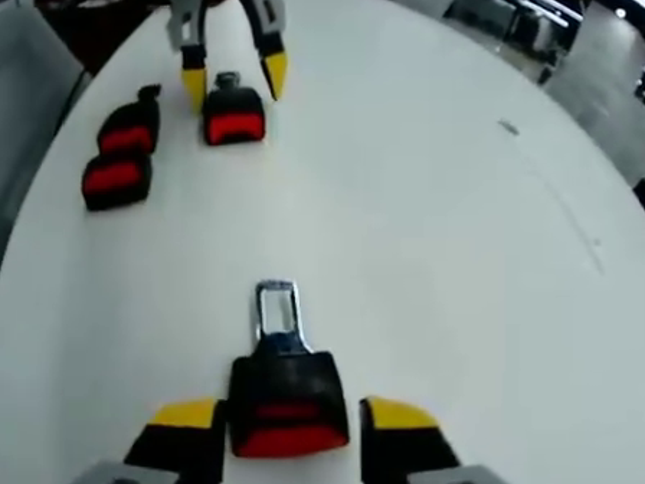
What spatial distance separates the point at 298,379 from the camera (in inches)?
4.53

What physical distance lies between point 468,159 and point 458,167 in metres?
0.032

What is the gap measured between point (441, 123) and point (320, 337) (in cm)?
30.6

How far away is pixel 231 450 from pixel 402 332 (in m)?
0.112

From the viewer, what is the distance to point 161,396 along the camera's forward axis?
12.1 centimetres

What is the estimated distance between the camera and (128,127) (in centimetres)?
19.2

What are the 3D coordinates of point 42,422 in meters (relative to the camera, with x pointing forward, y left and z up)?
(0.090, 0.152, -0.098)

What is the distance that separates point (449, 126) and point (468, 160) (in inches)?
2.73

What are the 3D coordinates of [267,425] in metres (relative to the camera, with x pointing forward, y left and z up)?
(0.101, 0.020, -0.071)

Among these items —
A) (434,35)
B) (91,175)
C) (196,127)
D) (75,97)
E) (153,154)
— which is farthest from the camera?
(434,35)

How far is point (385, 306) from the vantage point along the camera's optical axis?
0.175 meters

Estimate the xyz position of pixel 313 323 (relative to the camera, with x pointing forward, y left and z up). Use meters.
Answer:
(0.161, 0.005, -0.044)

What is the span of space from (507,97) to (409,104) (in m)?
0.372

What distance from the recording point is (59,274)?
14.5 cm

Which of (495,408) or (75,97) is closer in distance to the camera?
(495,408)

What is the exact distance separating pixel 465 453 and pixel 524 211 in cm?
24.2

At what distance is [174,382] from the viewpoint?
127 millimetres

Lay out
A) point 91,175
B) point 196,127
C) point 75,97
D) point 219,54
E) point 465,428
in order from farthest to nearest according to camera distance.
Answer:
point 219,54
point 75,97
point 196,127
point 91,175
point 465,428

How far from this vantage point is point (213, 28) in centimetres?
48.4

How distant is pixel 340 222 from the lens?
0.678 feet

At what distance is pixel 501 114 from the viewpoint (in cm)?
42.9

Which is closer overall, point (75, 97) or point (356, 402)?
point (356, 402)

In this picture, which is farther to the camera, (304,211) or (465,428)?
(304,211)
